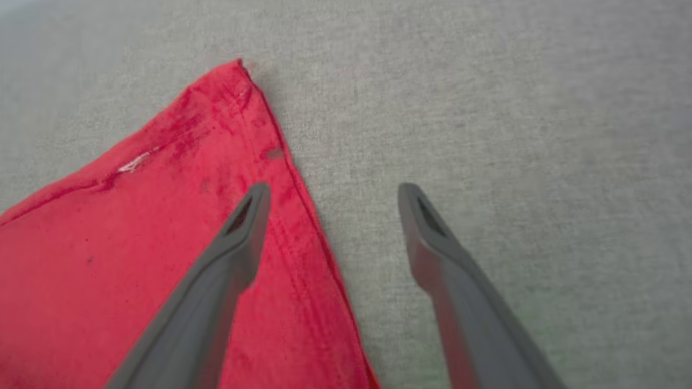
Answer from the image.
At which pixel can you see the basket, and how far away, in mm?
Not in frame

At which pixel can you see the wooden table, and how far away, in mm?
Not in the image

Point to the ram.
Not in this picture

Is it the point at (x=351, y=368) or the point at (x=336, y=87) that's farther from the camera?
point at (x=336, y=87)

